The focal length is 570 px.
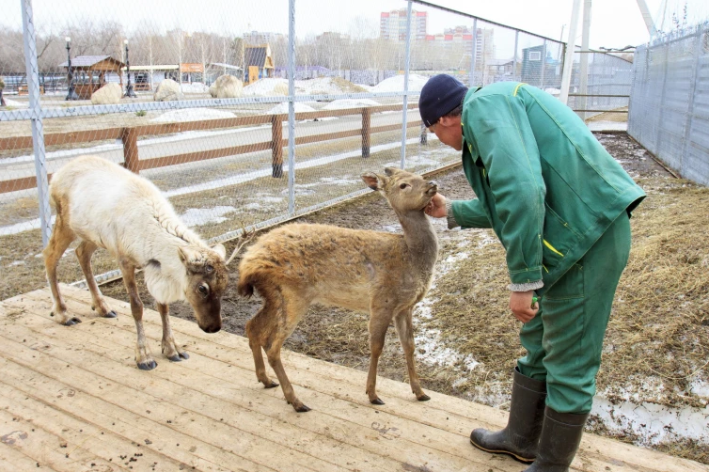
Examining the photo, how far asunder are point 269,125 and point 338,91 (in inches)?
66.2

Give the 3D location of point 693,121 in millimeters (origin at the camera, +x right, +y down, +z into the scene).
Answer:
(6925, -2334, 11715)

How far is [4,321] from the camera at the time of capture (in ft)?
15.1

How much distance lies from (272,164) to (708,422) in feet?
28.0

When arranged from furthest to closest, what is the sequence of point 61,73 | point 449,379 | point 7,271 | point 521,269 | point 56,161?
point 56,161 → point 7,271 → point 61,73 → point 449,379 → point 521,269

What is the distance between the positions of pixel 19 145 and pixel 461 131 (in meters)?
5.76

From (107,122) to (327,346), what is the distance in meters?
4.33

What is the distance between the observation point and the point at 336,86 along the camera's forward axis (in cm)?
918

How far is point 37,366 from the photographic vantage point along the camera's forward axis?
12.7 ft

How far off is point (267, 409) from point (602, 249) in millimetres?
2119

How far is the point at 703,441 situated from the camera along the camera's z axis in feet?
11.3

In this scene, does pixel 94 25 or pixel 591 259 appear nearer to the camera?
pixel 591 259

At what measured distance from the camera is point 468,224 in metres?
3.34

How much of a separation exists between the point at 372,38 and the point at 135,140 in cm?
487

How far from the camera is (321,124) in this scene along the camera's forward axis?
11941mm

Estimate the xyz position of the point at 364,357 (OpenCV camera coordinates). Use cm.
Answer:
(8, 100, 462)

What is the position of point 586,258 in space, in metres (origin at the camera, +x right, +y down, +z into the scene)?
(1.01, 0.10, 2.49)

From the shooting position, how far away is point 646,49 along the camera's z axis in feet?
61.9

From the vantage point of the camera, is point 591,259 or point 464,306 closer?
point 591,259

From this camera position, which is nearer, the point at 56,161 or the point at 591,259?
the point at 591,259

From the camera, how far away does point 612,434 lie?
3.54 m

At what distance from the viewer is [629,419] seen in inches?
145

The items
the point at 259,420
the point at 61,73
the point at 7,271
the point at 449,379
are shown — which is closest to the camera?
the point at 259,420
